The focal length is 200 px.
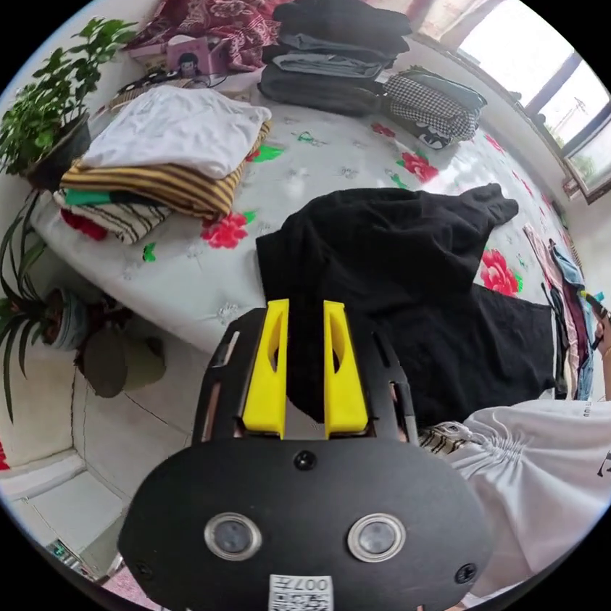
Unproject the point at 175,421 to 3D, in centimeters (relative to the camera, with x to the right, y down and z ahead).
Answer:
(-73.2, 65.2, 90.6)

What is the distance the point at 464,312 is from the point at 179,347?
124.4cm

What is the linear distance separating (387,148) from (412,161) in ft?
0.27

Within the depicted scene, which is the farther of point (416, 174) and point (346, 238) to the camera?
point (416, 174)

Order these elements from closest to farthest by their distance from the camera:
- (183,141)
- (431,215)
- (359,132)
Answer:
1. (183,141)
2. (431,215)
3. (359,132)

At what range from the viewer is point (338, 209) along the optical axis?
0.982 feet

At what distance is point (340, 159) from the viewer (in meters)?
0.39

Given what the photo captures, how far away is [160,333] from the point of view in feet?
3.24

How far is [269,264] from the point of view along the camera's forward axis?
0.941 feet

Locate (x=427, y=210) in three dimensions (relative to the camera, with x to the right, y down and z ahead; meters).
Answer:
(0.248, -0.193, 0.344)

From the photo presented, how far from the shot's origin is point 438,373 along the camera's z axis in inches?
10.90

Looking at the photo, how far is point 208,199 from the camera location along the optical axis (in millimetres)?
254

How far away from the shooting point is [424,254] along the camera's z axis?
28.5cm

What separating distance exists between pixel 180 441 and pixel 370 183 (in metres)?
1.43

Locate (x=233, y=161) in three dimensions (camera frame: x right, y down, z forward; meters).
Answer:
(-0.113, -0.221, 0.260)

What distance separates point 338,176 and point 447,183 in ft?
1.20

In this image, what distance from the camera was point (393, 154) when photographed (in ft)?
1.42

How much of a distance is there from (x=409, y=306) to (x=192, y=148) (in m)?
0.41

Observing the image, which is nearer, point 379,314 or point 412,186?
point 379,314

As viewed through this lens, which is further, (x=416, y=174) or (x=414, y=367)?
(x=416, y=174)

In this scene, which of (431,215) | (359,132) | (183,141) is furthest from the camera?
(359,132)

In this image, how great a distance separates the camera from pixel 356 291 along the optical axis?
28.1 centimetres

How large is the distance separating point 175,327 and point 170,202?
0.20 meters
